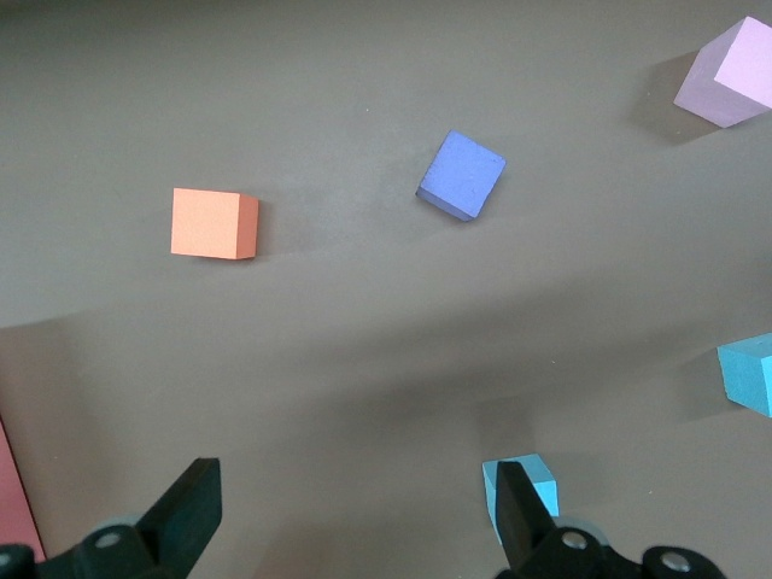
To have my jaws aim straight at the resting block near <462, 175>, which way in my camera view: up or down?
Up
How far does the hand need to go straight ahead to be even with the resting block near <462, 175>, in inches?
10.5 in
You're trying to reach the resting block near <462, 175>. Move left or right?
Right
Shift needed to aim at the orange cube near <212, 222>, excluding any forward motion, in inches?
Left 5.9 in, up 4.1 in
